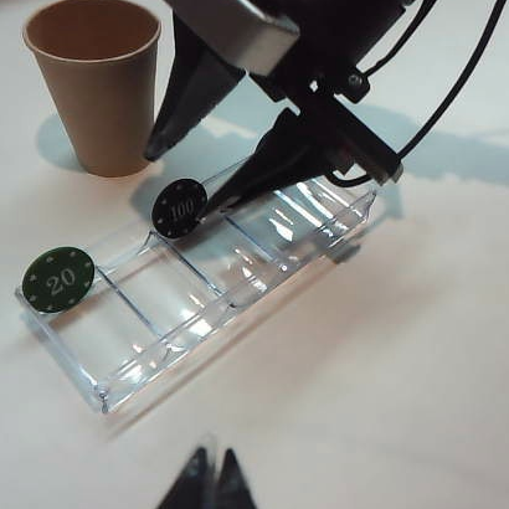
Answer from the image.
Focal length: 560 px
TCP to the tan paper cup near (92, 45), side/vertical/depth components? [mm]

left: 106 / up: 16 / forward: 313

